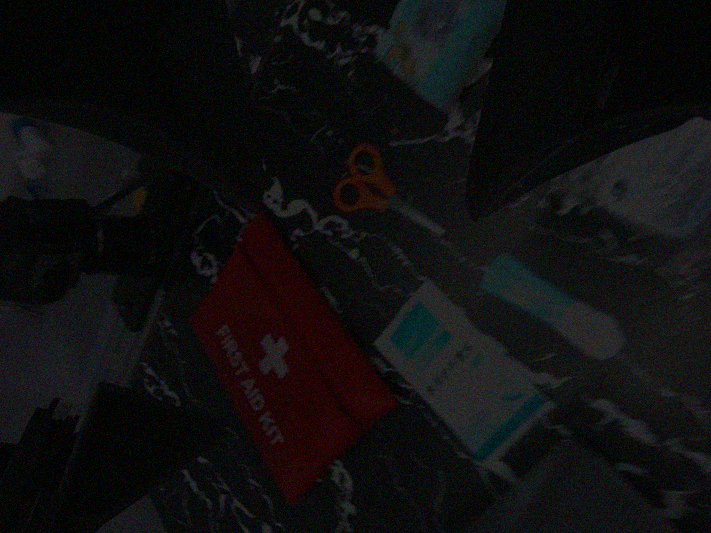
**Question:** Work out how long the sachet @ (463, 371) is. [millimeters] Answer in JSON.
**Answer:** {"result_mm": 102}

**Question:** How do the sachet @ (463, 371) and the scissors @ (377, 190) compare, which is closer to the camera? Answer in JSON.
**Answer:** {"result": "sachet"}

